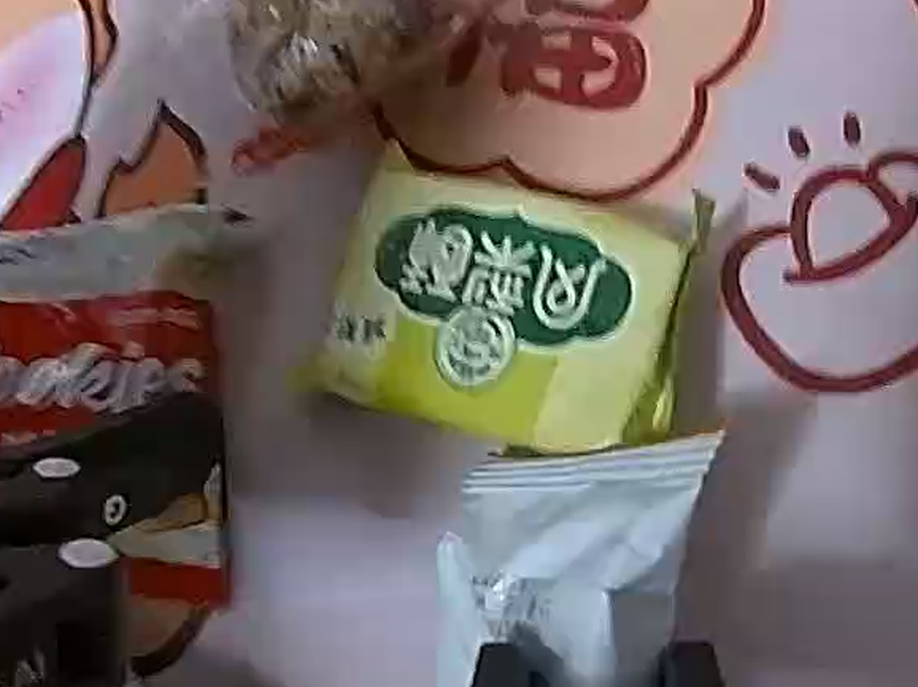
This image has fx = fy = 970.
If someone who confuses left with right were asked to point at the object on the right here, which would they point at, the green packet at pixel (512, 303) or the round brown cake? the round brown cake
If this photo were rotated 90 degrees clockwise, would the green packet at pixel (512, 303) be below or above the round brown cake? below
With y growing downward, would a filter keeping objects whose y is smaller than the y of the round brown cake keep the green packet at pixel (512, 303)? no
